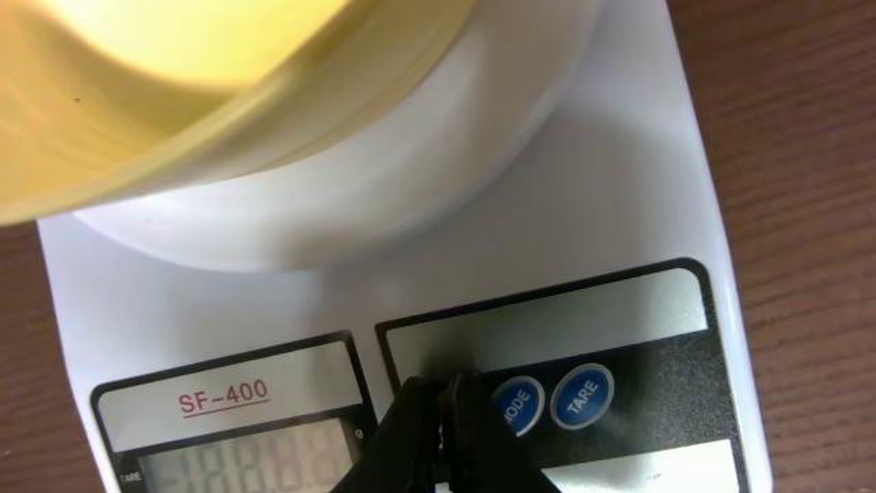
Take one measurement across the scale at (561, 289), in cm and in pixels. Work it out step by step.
Real size ≈ 15.1 cm
Edge pixels: (67, 367), (724, 239)
Apparent size = √((724 − 67)² + (367 − 239)²) = 669 px
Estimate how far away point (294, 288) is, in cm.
9.8
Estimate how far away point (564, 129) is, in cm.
8.9
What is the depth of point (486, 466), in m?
0.060
